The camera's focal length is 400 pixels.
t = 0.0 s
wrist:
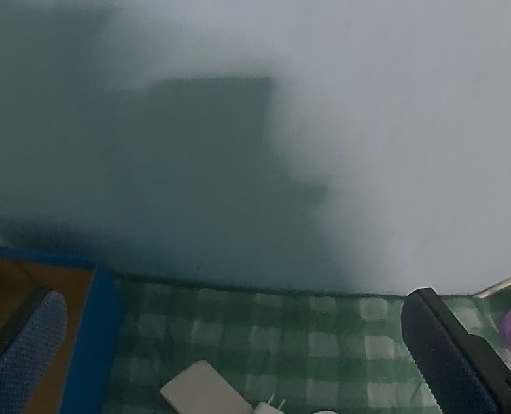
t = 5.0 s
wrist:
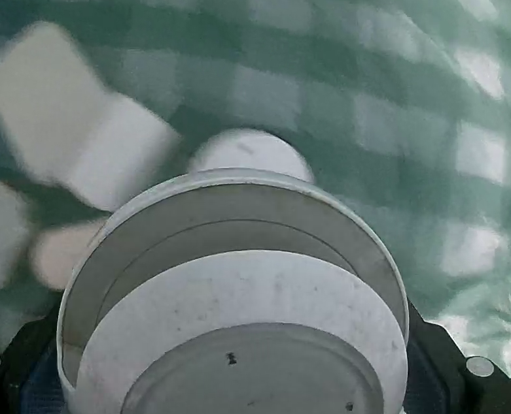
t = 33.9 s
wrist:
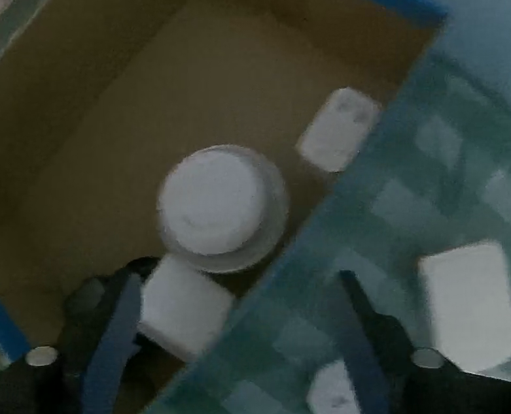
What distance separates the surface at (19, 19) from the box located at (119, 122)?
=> Roughly 324 mm
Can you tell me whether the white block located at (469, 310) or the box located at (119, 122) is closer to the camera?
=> The white block
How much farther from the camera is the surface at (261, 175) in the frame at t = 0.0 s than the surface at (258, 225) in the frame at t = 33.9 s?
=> 84 mm
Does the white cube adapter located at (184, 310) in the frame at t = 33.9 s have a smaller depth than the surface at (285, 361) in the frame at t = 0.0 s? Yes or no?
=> Yes
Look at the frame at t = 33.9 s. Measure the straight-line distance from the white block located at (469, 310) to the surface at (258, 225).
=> Roughly 151 mm
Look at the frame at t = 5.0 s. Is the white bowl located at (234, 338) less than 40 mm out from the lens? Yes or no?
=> No
